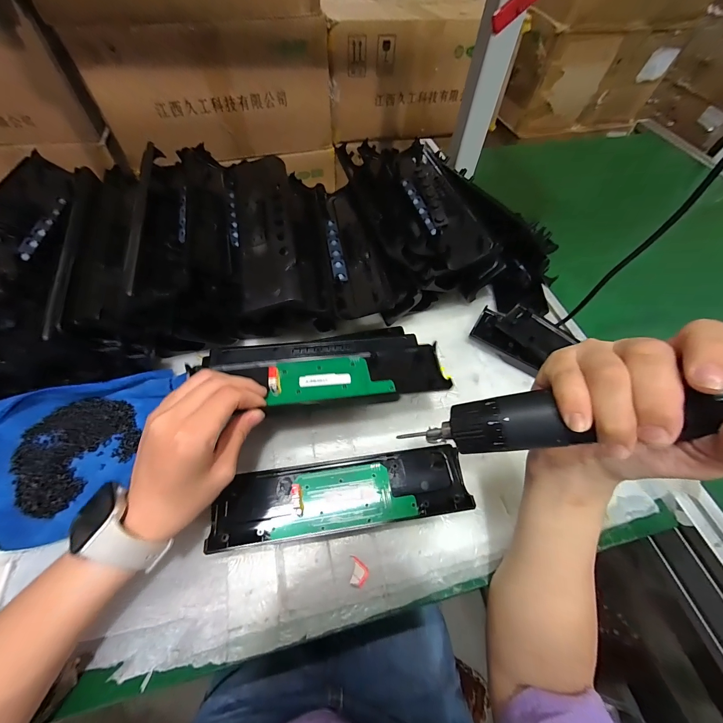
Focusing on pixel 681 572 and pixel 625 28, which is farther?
pixel 625 28

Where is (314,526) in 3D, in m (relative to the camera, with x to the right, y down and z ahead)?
(-0.044, 0.154, 0.299)

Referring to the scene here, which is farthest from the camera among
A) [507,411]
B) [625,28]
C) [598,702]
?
[625,28]

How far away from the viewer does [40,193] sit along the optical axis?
0.40 meters

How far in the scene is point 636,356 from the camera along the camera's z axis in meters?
0.16

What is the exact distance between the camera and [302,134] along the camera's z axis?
0.90 m

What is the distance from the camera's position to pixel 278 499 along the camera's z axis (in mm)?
316

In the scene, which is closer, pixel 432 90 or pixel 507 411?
pixel 507 411

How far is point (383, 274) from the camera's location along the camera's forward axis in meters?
0.40

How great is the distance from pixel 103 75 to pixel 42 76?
0.926 feet

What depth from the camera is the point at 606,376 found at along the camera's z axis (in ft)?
0.52

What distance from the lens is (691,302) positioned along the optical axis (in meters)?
0.87

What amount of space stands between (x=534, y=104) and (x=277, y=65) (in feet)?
2.62

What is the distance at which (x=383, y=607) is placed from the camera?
11.00 inches

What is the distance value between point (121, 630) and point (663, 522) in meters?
0.51

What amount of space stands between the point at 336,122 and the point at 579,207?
809 millimetres

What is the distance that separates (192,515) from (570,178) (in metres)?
1.33

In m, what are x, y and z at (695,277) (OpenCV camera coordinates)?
(0.905, -0.228, 0.866)

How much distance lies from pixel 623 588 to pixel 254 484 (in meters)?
0.88

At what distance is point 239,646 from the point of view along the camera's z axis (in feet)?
0.86

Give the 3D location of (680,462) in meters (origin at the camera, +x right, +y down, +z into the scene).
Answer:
(0.167, 0.053, 0.168)

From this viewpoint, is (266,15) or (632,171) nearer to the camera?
(266,15)

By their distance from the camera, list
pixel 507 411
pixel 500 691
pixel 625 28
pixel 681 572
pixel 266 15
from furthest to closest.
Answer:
pixel 625 28 → pixel 266 15 → pixel 681 572 → pixel 500 691 → pixel 507 411
